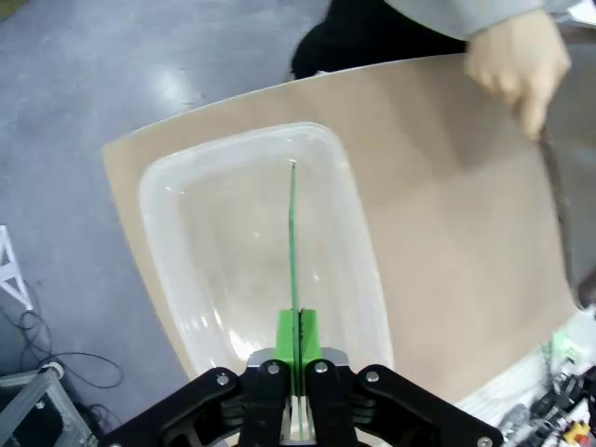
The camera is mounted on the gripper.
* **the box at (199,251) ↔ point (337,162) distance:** 20.3 cm
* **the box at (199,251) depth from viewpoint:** 40.7 cm
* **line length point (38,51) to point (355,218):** 152.9 cm
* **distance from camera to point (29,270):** 109.9 cm
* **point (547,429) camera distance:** 76.7 cm
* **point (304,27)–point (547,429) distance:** 177.8 cm
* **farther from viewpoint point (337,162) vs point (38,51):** point (38,51)
